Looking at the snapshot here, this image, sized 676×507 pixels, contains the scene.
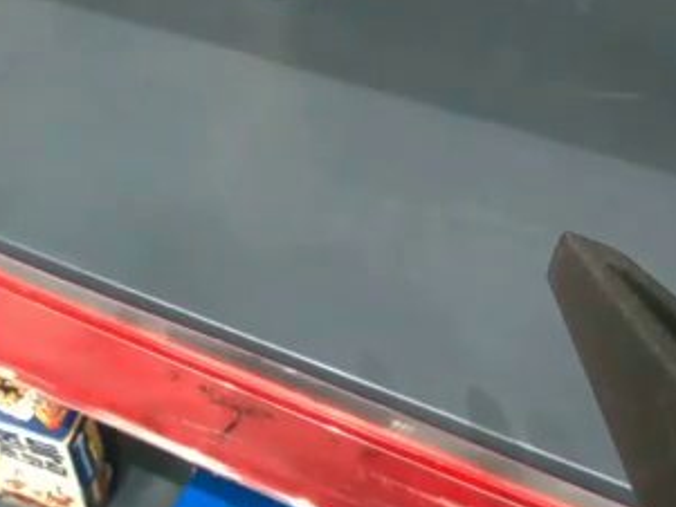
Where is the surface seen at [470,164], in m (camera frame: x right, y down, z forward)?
(0.058, -0.040, 0.349)

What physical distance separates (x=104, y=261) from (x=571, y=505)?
18.6cm

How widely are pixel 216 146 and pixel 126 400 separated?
0.119 m

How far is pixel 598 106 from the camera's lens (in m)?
0.391

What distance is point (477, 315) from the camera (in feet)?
0.975

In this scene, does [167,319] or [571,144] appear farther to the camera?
[571,144]

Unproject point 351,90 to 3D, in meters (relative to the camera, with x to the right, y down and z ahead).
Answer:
(0.005, -0.079, 0.366)

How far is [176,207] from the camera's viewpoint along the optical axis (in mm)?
302

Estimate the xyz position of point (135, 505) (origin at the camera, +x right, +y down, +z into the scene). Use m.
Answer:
(-0.161, 0.201, 0.557)

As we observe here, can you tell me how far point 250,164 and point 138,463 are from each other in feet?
1.161

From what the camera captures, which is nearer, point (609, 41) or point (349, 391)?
point (349, 391)

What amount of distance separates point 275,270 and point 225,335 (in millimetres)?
36

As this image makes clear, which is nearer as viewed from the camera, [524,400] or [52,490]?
[524,400]

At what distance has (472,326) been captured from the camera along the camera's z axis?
294mm

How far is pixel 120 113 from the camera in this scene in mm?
329

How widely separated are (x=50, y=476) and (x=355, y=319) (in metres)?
0.332

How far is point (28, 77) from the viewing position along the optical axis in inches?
13.14

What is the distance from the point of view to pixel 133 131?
32.4 centimetres

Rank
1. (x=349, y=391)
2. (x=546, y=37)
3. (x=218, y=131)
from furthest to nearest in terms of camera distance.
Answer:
(x=546, y=37)
(x=218, y=131)
(x=349, y=391)

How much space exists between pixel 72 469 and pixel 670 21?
46.0 cm

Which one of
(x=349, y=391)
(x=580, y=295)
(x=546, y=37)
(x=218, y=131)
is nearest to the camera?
(x=580, y=295)

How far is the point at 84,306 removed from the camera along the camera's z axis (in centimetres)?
27.0

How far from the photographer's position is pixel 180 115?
33.5 cm
